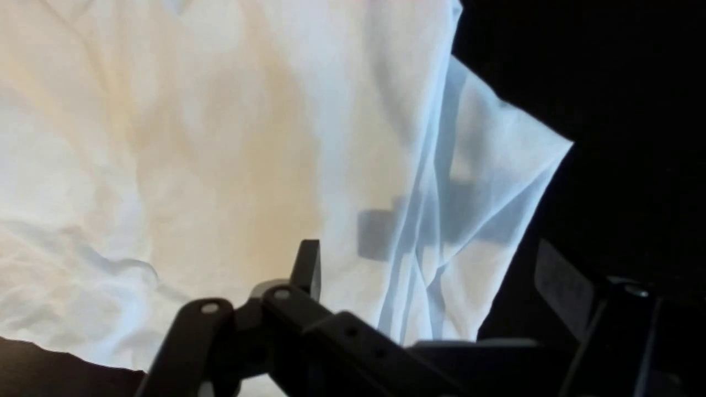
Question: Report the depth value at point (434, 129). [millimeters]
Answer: The camera is 176 millimeters from point (434, 129).

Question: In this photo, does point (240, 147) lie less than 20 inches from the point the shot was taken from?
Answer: yes

